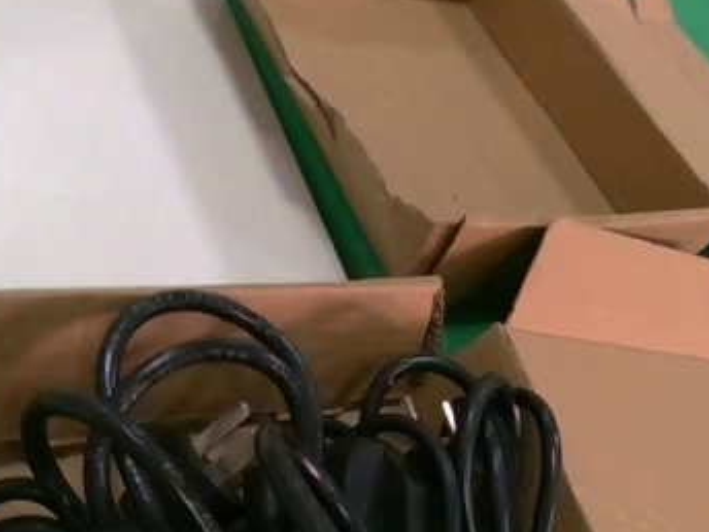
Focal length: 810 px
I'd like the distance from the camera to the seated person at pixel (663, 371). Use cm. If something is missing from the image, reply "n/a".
n/a

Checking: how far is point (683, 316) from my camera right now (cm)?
38.0 centimeters.

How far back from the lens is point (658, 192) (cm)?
44.6 centimeters.

